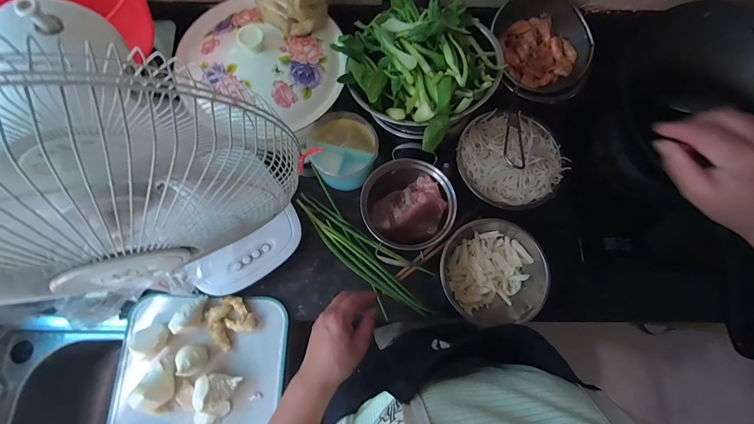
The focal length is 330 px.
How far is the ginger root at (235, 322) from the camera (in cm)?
56.5
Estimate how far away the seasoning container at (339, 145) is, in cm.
60.6
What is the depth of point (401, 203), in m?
0.534
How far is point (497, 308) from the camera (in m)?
0.535
